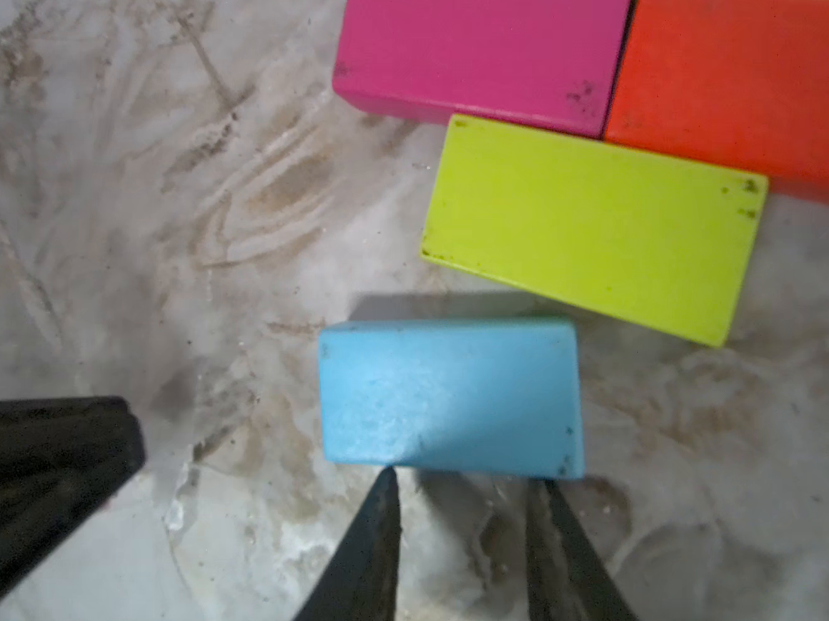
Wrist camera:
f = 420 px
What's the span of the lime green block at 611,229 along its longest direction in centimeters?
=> Roughly 5.9 cm.
